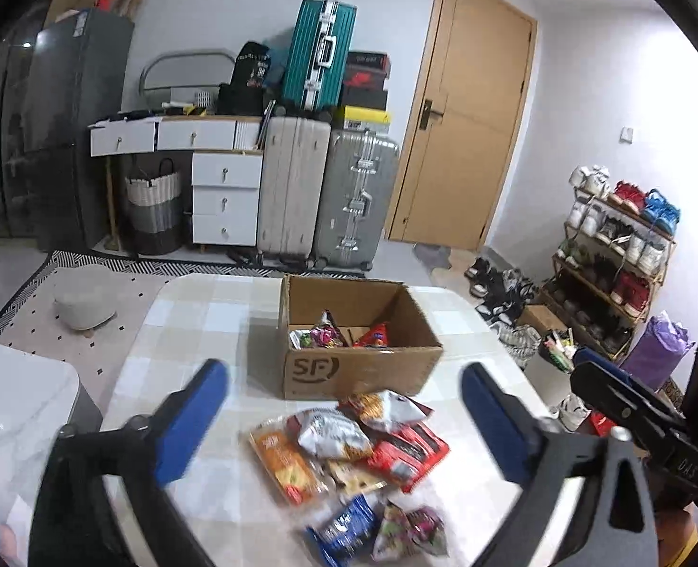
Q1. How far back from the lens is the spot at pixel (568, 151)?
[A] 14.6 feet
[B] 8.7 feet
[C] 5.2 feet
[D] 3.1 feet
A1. [C]

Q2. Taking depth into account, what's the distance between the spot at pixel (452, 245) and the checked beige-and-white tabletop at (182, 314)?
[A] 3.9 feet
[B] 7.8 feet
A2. [B]

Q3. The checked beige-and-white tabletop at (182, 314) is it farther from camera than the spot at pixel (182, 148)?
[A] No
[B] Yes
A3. [A]

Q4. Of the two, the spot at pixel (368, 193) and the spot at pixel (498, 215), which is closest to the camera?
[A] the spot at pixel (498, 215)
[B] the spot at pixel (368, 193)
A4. [B]

